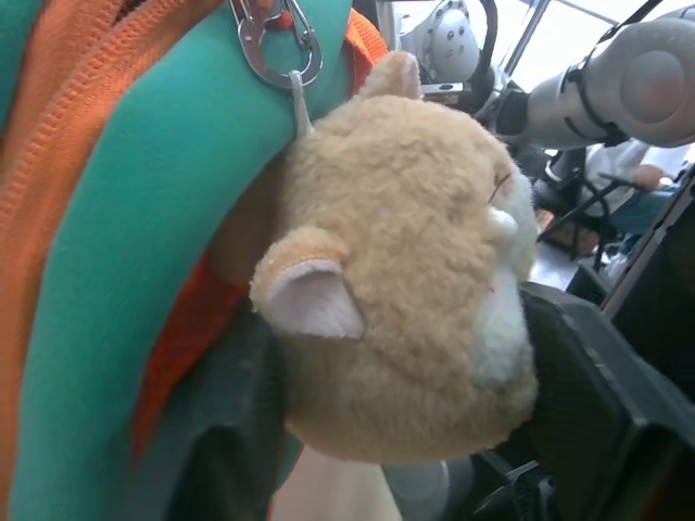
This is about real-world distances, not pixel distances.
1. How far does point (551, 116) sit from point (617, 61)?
Roughly 5.7 cm.
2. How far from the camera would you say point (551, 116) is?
Roughly 31.0 cm.
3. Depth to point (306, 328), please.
Roughly 7.5 cm.
